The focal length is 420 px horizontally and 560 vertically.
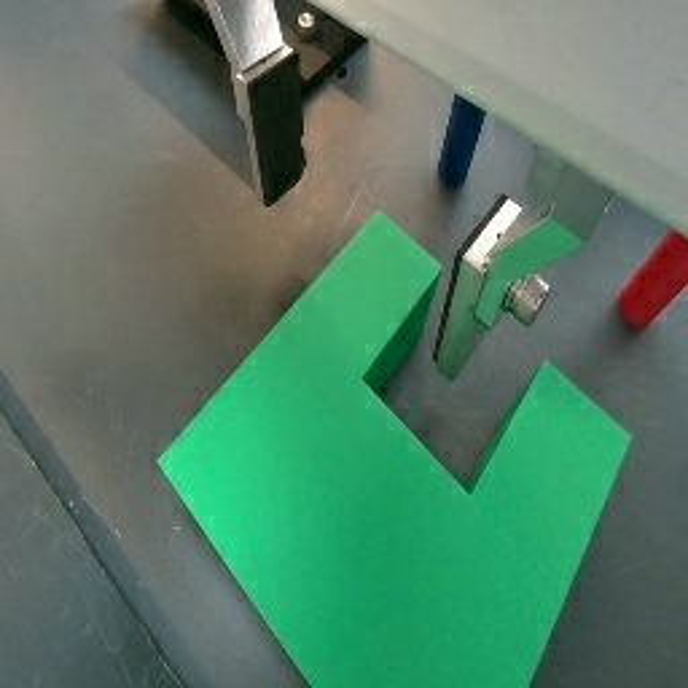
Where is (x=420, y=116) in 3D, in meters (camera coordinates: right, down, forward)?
(0.045, -0.092, 0.225)

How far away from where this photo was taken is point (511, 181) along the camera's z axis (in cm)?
20.8

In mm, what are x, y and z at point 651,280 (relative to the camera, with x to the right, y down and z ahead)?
(124, -19, 163)

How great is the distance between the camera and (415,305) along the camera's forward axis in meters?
0.143

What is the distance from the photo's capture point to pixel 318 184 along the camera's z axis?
0.667 feet

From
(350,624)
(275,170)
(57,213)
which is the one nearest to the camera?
(350,624)

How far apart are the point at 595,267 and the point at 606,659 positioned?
121 mm

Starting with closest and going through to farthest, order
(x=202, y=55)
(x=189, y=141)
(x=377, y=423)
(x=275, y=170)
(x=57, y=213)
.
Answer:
(x=377, y=423)
(x=275, y=170)
(x=57, y=213)
(x=189, y=141)
(x=202, y=55)

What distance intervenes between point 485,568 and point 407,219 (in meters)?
0.124

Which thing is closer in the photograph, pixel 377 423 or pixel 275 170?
pixel 377 423

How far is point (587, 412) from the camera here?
0.129 meters

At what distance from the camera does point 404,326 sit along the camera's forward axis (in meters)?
0.143

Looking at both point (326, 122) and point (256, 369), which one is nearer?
point (256, 369)

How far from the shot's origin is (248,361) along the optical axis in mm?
132

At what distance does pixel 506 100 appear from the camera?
0.223 feet

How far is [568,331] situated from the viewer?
0.573 ft

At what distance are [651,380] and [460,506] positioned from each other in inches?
4.24

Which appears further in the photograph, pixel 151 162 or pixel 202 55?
pixel 202 55

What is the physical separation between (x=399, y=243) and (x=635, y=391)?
106 millimetres

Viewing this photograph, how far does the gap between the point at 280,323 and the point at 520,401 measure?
81 mm

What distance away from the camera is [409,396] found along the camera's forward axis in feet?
0.531

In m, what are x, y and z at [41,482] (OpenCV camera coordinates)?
(-0.095, 0.034, 0.134)
